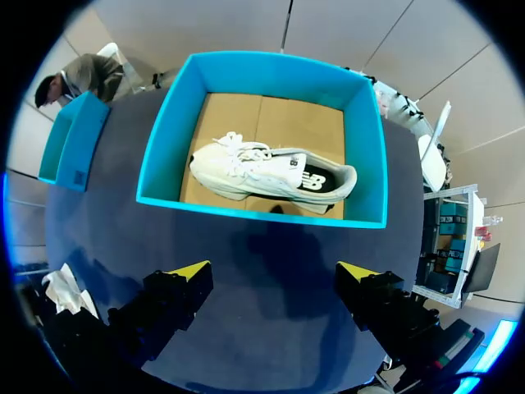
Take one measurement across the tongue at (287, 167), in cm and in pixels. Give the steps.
Real size ≈ 6.0 cm
Opposite edges: (263, 162), (303, 171)
Size in pixels = √((303 − 263)² + (171 − 162)²) = 41 px
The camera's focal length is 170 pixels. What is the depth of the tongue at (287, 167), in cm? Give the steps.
Depth = focal length × real size ÷ size in pixels = 170 × 6.0 ÷ 41 = 24.9 cm
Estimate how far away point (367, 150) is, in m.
0.278
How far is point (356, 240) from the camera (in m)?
0.359
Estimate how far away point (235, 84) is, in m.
0.328
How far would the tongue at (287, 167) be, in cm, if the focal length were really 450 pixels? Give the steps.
Depth = focal length × real size ÷ size in pixels = 450 × 6.0 ÷ 41 = 65.9 cm
